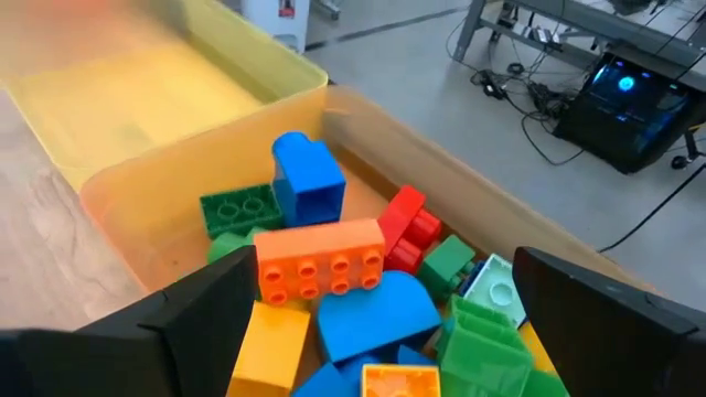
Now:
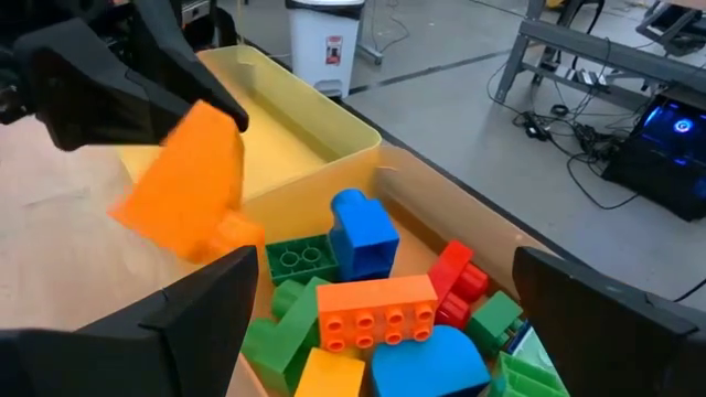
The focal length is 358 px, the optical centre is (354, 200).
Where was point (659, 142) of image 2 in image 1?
[604, 100]
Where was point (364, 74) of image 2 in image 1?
[321, 29]
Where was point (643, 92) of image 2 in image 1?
[593, 50]
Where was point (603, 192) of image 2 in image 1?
[553, 148]
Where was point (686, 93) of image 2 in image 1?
[631, 51]
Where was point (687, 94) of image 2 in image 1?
[632, 52]
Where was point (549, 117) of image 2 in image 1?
[506, 75]
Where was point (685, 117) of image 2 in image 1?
[629, 75]
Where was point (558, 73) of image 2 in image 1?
[515, 30]
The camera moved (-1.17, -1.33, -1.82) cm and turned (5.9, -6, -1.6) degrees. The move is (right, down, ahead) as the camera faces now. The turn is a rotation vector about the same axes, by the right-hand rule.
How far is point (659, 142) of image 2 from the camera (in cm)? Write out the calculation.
Match in image 1: (604, 100)
Lens distortion: small
With the camera's turn undone = (604, 100) rotated by (-5.9, 6, 1.6) degrees = (660, 140)
Parallax in y = 140 − 142 = -2 px, too small to triangulate
Estimated depth ≈ 172.4 cm
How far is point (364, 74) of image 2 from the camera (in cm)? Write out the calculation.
Match in image 1: (321, 29)
Lens distortion: small
With the camera's turn undone = (321, 29) rotated by (-5.9, 6, 1.6) degrees = (363, 73)
Parallax in x = 363 − 364 = -1 px, too small to triangulate
Estimated depth ≈ 268.4 cm
